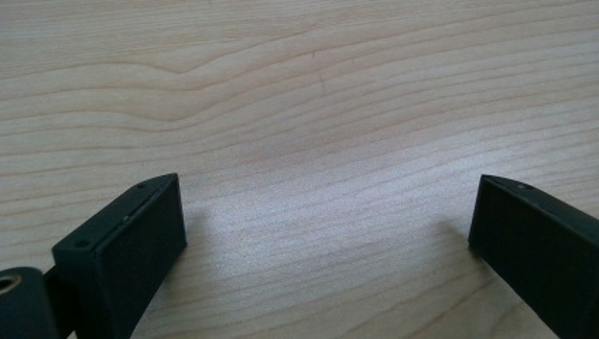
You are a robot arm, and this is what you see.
<question>depth check: the counter at column 297, row 85 beyond the spot at column 304, row 232?
A) No B) Yes</question>
<answer>B</answer>
<question>How far away does the spot at column 444, row 267 sit from the point where this was shot?
A) 3.5cm B) 5.7cm C) 15.7cm D) 9.5cm</question>
<answer>D</answer>
<question>Can you tell how far the spot at column 462, row 208 is from the camera?
A) 5.7cm B) 10.3cm</question>
<answer>B</answer>
<question>What distance is the spot at column 377, row 100 from the camera at?
A) 3.4cm B) 1.8cm C) 12.2cm D) 6.4cm</question>
<answer>C</answer>
